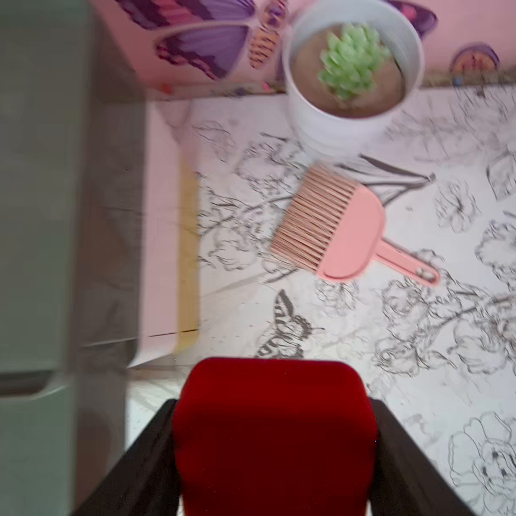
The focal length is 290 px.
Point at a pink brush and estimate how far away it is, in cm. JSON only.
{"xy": [329, 233], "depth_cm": 34.7}
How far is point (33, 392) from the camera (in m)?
0.12
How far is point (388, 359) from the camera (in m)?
0.33
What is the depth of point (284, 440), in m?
0.07
